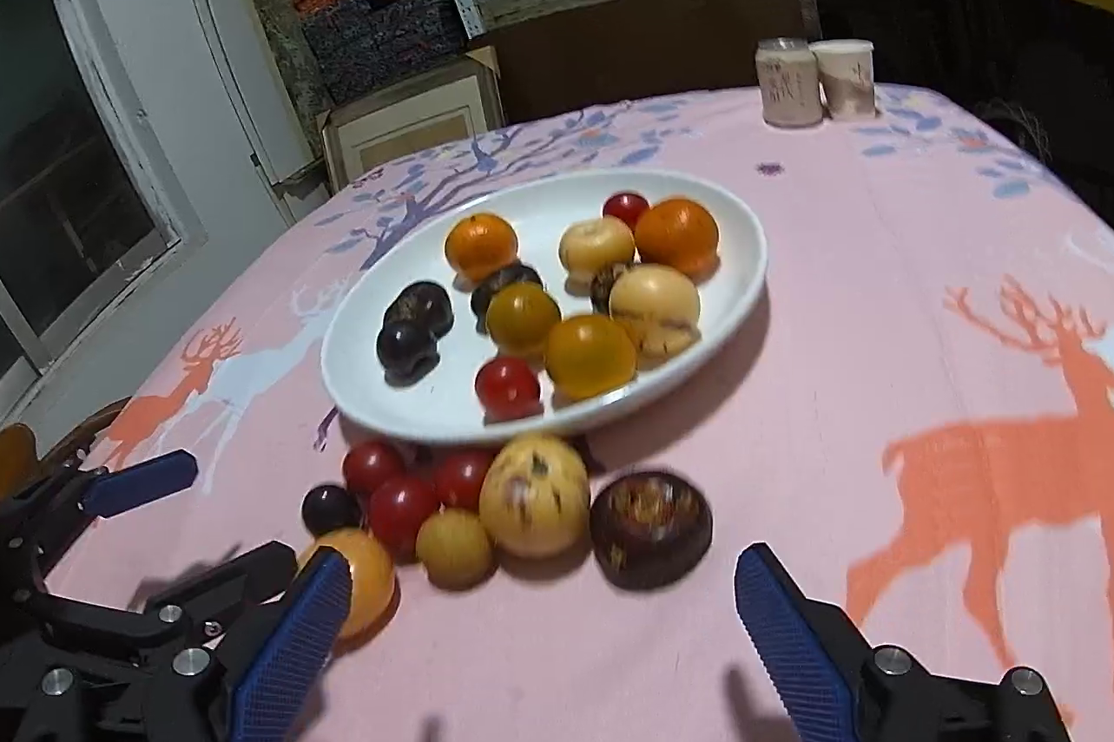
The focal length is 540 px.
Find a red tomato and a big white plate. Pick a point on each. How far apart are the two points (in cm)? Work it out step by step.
Red tomato: pixel (505, 384), depth: about 22.4 cm
Big white plate: pixel (443, 412), depth: about 26.0 cm
Difference in the image plane: about 3.6 cm
Depth difference = 26.0 - 22.4 = 3.6 cm
Straight-line distance = sqrt(difference in the image plane^2 + depth difference^2) = sqrt(3.6^2 + 3.6^2) = 5.1 cm
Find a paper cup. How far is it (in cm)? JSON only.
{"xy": [843, 60], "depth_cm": 38.9}
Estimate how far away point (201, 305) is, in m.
1.265
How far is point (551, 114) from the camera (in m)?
1.308
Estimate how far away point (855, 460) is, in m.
0.180
